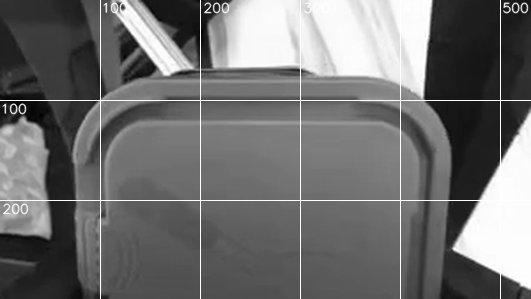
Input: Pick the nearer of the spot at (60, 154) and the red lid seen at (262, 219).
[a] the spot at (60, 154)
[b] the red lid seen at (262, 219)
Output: b
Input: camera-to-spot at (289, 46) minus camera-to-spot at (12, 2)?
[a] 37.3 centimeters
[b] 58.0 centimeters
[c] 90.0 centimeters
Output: a
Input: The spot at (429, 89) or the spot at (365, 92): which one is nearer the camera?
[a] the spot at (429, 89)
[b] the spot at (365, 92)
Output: b
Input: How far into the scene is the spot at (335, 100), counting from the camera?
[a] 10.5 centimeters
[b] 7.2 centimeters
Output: b
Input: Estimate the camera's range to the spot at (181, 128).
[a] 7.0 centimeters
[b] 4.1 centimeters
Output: a
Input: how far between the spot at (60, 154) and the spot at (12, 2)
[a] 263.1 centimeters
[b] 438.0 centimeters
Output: a
